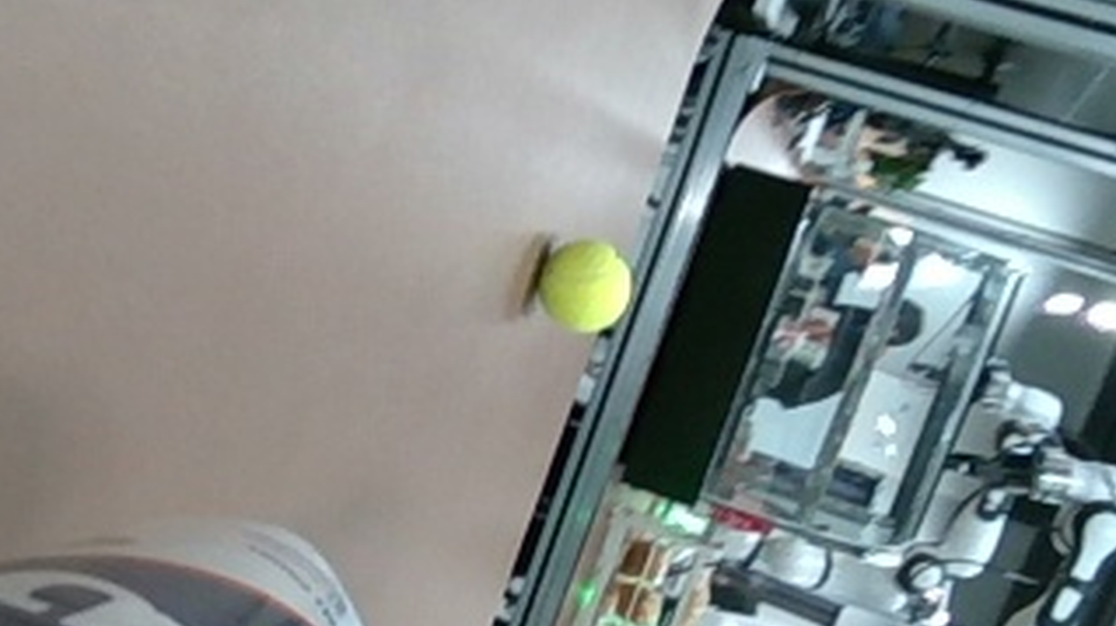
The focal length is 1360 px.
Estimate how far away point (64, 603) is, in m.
0.154
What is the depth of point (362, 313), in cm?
64.7
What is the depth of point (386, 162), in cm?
60.2
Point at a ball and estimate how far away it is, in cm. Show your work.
Location: (582, 281)
Edge pixels: (537, 288), (631, 288)
Span in pixels = 631 − 537 = 94 px
Real span ≈ 6.9 cm
Distance = focal length × real span ÷ span in pixels = 1360 × 6.9 ÷ 94 = 99.8 cm
